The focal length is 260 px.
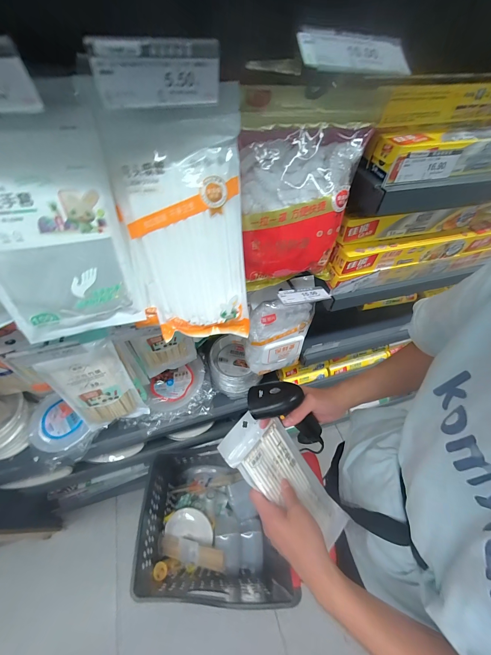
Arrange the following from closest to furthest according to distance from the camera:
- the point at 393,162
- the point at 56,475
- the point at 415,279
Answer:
1. the point at 393,162
2. the point at 415,279
3. the point at 56,475

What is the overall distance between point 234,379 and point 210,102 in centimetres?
68.4

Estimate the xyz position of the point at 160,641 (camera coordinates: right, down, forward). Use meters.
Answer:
(-0.348, 1.280, 1.059)

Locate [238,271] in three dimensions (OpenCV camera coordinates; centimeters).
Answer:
(-1.1, -8.3, 38.6)

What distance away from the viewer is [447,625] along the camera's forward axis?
10.20 inches

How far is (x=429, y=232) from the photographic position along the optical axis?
52.8 centimetres

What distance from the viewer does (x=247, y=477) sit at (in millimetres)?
426

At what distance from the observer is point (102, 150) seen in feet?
0.935

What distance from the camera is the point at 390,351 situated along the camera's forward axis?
1.016m

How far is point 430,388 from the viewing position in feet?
1.101

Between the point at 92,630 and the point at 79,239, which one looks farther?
the point at 92,630

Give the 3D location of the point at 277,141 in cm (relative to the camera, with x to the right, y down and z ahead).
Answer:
(4.2, -24.1, 33.6)

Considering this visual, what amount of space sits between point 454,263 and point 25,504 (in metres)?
1.651

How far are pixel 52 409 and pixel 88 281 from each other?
643mm

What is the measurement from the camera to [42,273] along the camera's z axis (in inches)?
12.58

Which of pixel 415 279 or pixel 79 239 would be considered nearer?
pixel 79 239

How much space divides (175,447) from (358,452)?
28.77 inches

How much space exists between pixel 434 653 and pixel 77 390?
0.662m

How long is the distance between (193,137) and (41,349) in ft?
1.257

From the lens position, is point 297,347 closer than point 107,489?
Yes

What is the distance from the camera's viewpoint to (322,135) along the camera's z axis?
0.338 metres

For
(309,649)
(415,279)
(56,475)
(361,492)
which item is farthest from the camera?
(309,649)

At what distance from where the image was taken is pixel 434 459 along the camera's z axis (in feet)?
0.979
